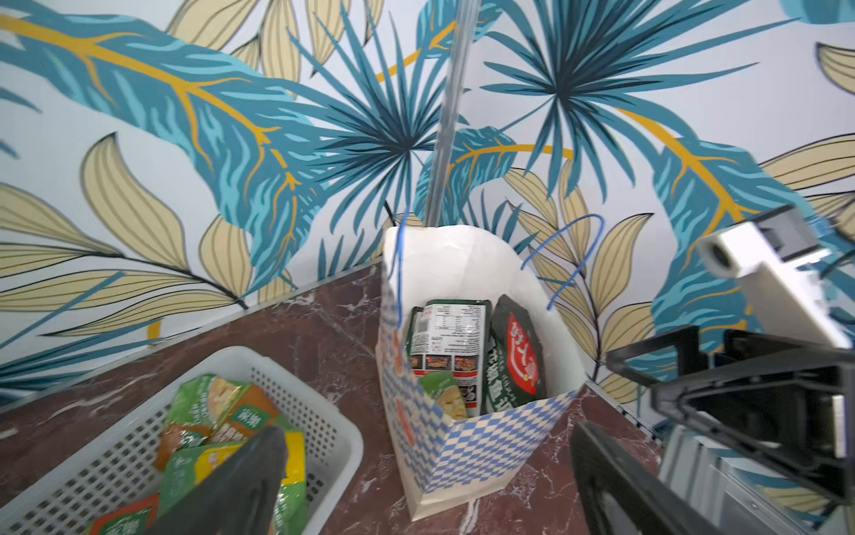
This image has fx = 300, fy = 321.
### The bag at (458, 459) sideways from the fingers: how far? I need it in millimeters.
right 33 mm

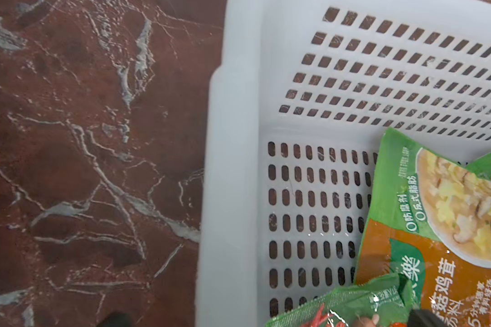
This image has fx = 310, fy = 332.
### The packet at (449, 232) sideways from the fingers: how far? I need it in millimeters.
right 127 mm

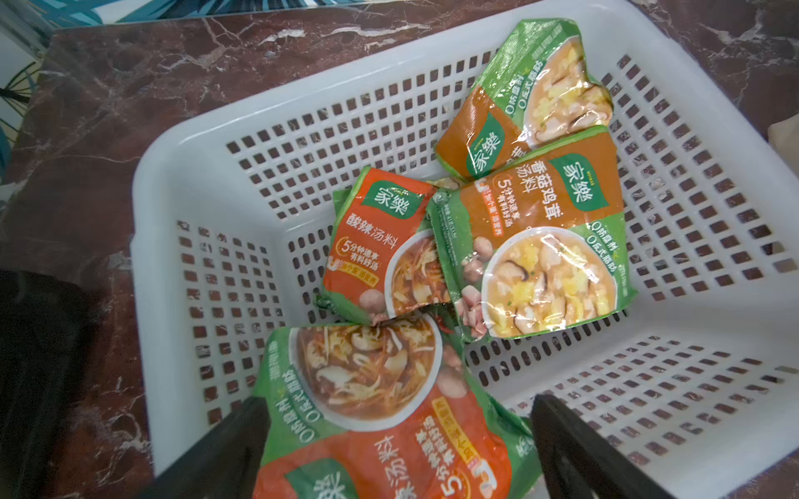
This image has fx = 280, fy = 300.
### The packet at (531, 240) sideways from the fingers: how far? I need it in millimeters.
right 99 mm

